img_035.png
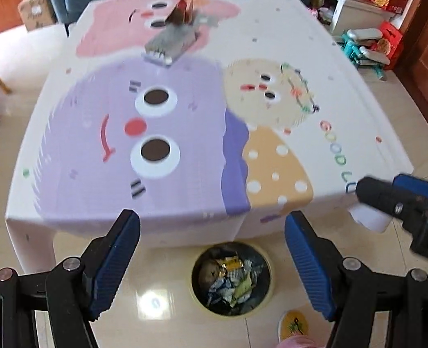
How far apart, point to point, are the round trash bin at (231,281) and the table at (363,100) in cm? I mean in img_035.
It's about 64.8 centimetres.
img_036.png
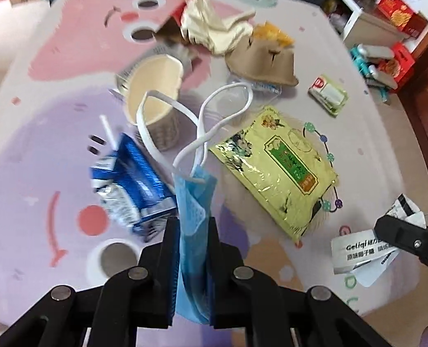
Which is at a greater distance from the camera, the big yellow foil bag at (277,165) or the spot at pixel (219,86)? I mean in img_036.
Farther: the spot at pixel (219,86)
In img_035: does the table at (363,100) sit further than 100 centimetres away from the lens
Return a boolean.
False
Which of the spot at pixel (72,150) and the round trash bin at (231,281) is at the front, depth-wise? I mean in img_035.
That's the spot at pixel (72,150).
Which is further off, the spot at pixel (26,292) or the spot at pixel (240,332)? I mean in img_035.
That's the spot at pixel (240,332).
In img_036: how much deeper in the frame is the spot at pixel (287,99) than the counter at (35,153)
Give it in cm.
Just about 9.8 centimetres.
